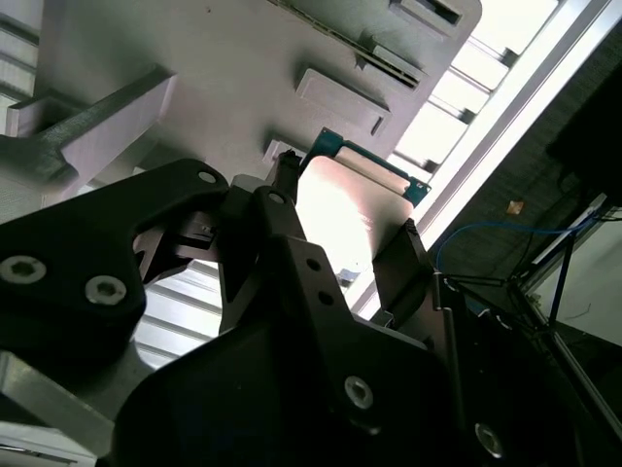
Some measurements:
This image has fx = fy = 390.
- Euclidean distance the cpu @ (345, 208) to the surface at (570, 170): 125.5 centimetres
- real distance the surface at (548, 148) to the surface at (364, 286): 105.7 centimetres
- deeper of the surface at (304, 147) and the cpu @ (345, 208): the surface at (304, 147)
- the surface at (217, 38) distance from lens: 21.8 centimetres
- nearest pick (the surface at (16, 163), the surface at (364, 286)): the surface at (16, 163)
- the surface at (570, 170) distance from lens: 113.2 centimetres
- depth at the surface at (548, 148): 110.9 centimetres
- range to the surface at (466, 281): 122.8 centimetres
